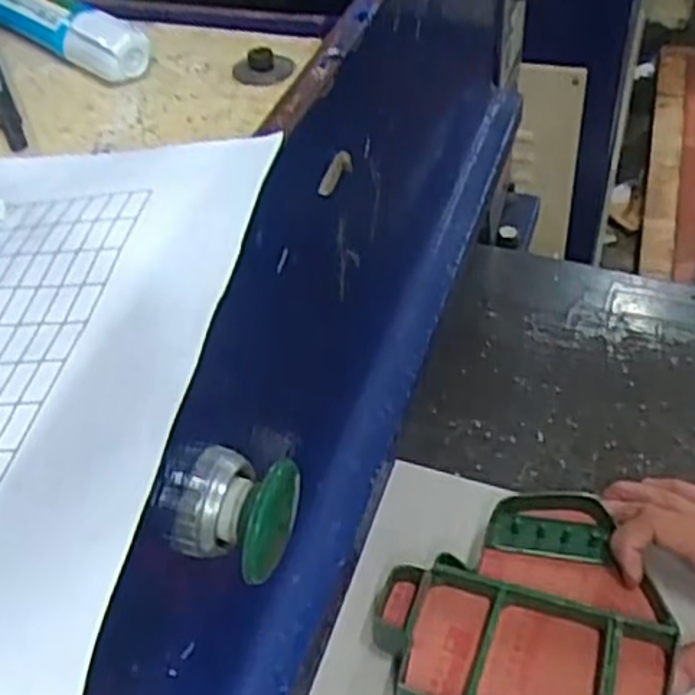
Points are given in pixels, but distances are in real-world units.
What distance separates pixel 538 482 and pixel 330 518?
0.715ft

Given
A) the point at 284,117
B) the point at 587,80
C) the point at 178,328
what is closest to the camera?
the point at 178,328

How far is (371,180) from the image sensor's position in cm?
38.6

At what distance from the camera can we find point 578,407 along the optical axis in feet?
2.05

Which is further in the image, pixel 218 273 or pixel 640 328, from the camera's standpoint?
pixel 640 328

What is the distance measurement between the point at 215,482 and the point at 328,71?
0.15 metres

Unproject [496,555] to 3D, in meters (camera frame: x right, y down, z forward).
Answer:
(0.086, 0.120, 0.513)

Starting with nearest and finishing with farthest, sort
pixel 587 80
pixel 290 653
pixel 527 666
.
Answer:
1. pixel 290 653
2. pixel 527 666
3. pixel 587 80

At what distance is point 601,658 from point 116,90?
0.36 metres

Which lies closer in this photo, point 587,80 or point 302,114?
point 302,114

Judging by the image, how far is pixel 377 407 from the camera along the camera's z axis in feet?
1.49

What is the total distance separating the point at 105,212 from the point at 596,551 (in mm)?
364

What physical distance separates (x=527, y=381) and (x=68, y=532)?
1.655 ft

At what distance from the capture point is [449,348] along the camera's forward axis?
0.66 m

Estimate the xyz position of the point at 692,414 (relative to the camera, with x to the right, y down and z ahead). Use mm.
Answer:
(241, 47, 621)

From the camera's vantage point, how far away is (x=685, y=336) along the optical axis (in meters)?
0.67

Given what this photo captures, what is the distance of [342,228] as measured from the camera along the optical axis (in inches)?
14.11

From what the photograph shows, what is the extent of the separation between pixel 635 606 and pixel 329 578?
192 mm

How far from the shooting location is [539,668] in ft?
1.55

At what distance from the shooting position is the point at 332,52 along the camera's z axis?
31.5cm

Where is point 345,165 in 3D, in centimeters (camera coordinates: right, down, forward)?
(-0.1, -7.1, 33.9)

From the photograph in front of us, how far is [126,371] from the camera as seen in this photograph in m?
0.20

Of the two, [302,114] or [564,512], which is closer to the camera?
[302,114]
